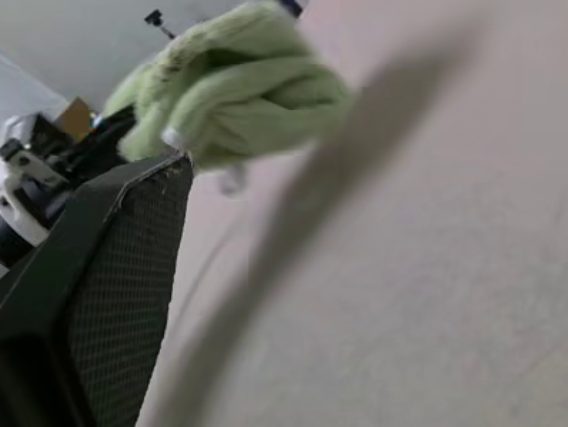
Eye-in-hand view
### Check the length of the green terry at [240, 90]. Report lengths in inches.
5.0in

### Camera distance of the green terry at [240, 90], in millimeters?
334mm

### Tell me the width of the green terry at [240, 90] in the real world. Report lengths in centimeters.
8.7cm

